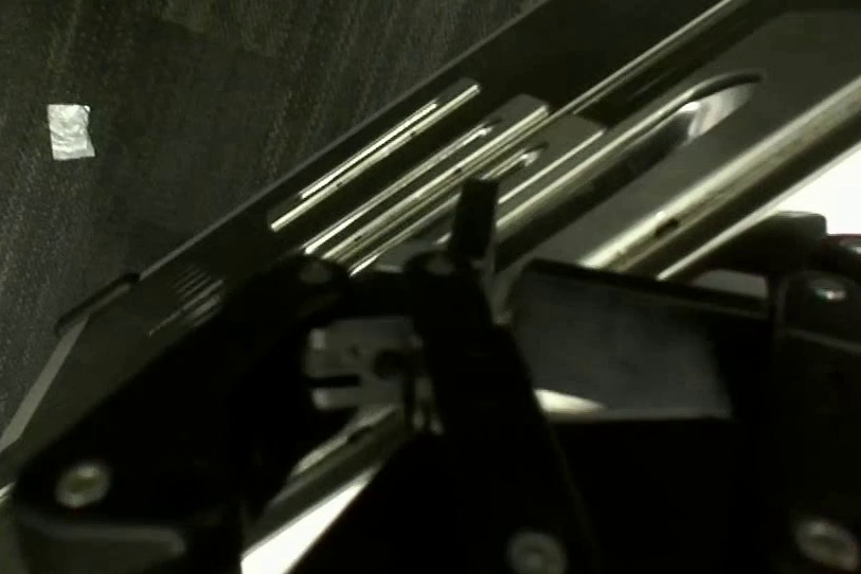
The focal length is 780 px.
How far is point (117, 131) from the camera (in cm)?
102.4
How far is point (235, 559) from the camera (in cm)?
8.5
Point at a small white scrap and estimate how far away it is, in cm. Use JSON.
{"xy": [70, 132], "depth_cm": 102.0}
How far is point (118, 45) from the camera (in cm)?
100.5
